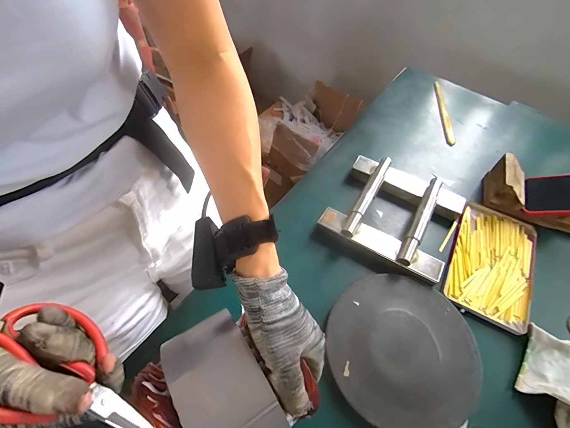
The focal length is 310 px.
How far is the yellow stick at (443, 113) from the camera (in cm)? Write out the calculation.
Edge pixels: (436, 81), (451, 146)
Physical size ≈ 15.1 cm
Size in the image = sqrt((451 - 436)^2 + (146 - 81)^2) = 67 px
Distance from the camera = focal length * physical size / size in the image = 310 * 15.1 / 67 = 69.9 cm
